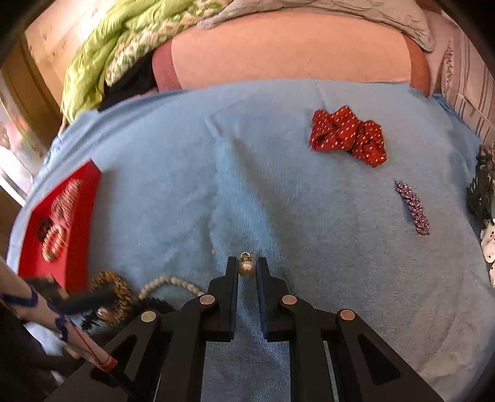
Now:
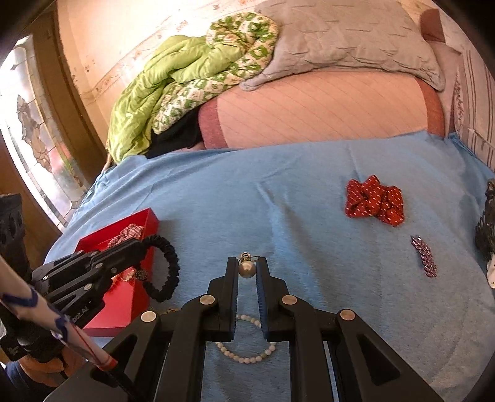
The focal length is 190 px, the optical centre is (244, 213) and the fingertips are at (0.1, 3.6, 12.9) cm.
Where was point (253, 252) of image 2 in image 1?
[194, 194]
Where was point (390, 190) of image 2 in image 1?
[368, 124]
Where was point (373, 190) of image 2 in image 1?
[346, 121]
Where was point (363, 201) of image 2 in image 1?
[333, 131]
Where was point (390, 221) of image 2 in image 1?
[368, 159]
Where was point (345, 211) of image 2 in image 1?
[310, 144]
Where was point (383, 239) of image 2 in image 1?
[359, 180]
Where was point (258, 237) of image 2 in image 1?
[201, 174]
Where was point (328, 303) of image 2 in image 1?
[285, 260]
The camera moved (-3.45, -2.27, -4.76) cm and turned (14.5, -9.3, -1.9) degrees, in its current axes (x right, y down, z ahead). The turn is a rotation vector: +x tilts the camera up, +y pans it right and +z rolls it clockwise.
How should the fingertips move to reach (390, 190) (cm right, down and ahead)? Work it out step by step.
Match in image 1: (368, 124)
Lens distortion: too large to triangulate
Estimated depth ≈ 20.5 cm
Right of the camera ≈ 20.4 cm
Down from the camera ≈ -3.2 cm
From the fingertips = (right, down, depth) - fingertips = (20.4, -3.2, 20.5) - (0.1, 3.6, 12.9) = (20.3, -6.8, 7.6) cm
Would closing now pinch that exact spot? no
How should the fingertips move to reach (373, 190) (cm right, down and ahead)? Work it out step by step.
Match in image 1: (346, 121)
Lens distortion: too large to triangulate
Estimated depth ≈ 21.6 cm
Right of the camera ≈ 17.8 cm
Down from the camera ≈ -3.2 cm
From the fingertips = (right, down, depth) - fingertips = (17.8, -3.2, 21.6) - (0.1, 3.6, 12.9) = (17.7, -6.8, 8.7) cm
Would closing now pinch that exact spot? no
